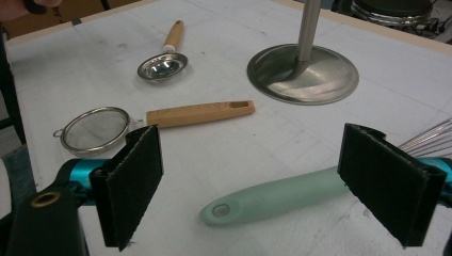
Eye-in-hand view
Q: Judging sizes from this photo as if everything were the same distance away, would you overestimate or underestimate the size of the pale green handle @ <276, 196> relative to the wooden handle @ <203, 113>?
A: overestimate
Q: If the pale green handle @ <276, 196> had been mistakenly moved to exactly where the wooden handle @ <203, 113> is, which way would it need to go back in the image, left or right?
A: right
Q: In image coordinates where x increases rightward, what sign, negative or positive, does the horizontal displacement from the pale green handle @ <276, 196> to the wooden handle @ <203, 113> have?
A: negative
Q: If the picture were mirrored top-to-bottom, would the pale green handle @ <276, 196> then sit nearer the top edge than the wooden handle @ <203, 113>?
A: yes
